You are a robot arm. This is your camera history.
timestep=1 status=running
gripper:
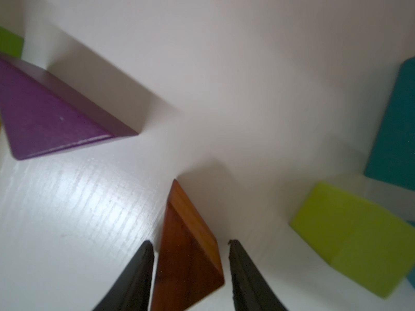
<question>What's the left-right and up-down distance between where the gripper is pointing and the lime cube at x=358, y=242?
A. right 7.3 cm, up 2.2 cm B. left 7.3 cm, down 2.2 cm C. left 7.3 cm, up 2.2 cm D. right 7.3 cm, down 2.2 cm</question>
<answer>A.</answer>
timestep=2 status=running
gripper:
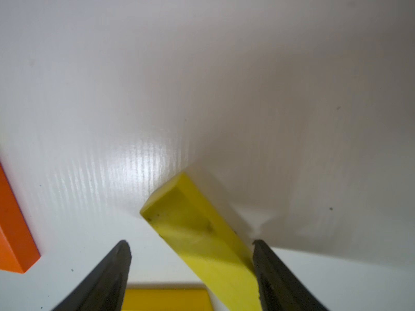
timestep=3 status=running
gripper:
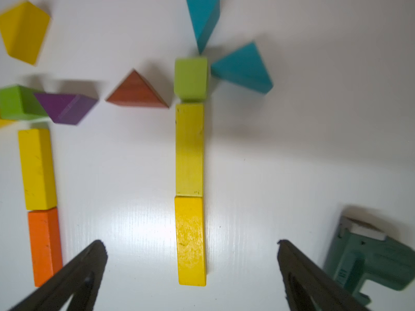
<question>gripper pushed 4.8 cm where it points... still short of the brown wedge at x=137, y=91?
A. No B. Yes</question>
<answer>B.</answer>
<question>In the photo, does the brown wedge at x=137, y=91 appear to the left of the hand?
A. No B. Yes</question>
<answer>B.</answer>
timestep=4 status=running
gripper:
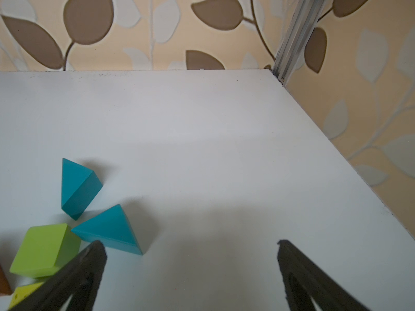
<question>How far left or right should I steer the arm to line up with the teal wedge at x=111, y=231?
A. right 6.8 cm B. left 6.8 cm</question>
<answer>B.</answer>
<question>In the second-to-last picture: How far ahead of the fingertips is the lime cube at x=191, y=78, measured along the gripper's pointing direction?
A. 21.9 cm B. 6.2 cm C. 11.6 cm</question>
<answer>C.</answer>
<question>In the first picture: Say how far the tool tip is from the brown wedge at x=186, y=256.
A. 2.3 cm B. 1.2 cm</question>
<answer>A.</answer>
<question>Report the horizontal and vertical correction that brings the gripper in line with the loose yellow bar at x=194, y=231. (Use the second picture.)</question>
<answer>right 0.2 cm, up 1.3 cm</answer>
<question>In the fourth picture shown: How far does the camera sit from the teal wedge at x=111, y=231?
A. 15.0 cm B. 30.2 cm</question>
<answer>A.</answer>
